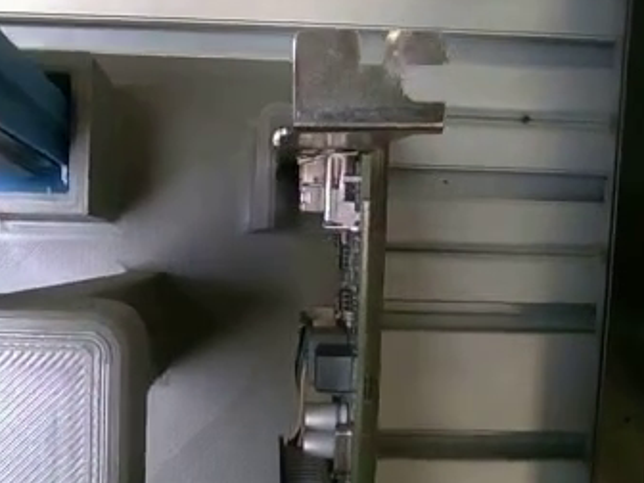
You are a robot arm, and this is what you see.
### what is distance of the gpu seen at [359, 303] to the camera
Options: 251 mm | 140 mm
140 mm

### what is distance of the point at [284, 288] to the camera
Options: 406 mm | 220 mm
220 mm

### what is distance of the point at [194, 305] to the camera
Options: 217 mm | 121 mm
217 mm

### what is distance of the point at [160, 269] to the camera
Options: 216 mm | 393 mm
216 mm

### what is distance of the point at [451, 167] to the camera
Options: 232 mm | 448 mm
232 mm

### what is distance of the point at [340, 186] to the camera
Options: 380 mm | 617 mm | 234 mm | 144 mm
144 mm

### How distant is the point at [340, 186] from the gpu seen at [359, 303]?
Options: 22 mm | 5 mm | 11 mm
22 mm

